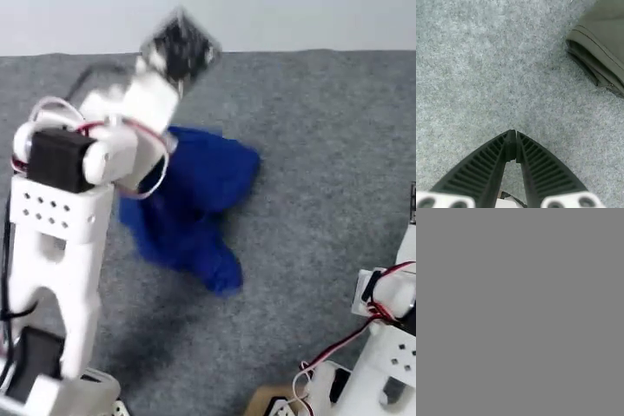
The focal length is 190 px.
<question>Next, the distance between the surface at (x=552, y=137) and the folded olive shirt at (x=623, y=52).
(A) 4.8 inches
(B) 2.9 inches
(C) 8.2 inches</question>
<answer>A</answer>
<question>Give the 3D distance separating the surface at (x=553, y=88) and the surface at (x=613, y=75).
(A) 7.4 inches
(B) 4.4 inches
(C) 2.7 inches</question>
<answer>C</answer>
<question>The surface at (x=602, y=93): more than 4 inches from the lens or not?
(A) No
(B) Yes</question>
<answer>B</answer>
<question>Depth-wise, the surface at (x=592, y=198) or the surface at (x=492, y=86): which comes first?
(A) the surface at (x=492, y=86)
(B) the surface at (x=592, y=198)</question>
<answer>B</answer>
<question>The surface at (x=553, y=88) is less than 20 inches from camera, true?
(A) No
(B) Yes</question>
<answer>B</answer>
